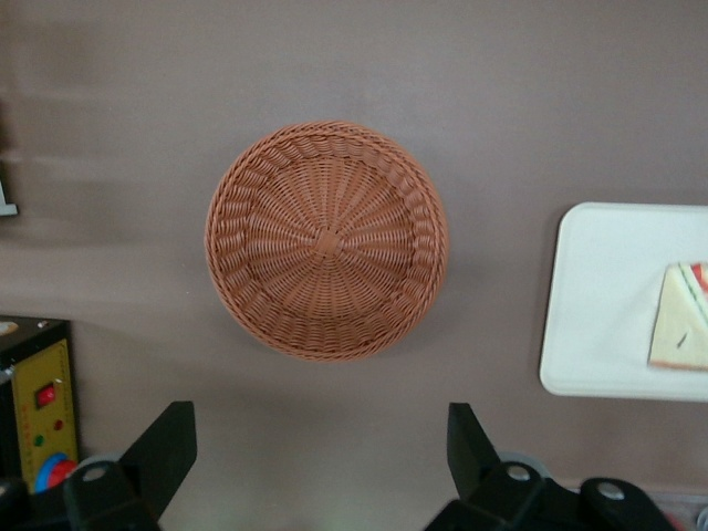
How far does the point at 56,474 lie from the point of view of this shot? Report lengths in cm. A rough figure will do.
Roughly 59 centimeters.

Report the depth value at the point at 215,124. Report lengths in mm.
Roughly 544 millimeters.

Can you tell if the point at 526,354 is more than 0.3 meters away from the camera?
Yes.

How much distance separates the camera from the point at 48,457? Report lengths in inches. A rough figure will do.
Roughly 23 inches.

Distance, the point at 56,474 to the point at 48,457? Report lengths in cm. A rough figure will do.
Roughly 3 centimeters.

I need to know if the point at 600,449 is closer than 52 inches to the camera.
Yes.

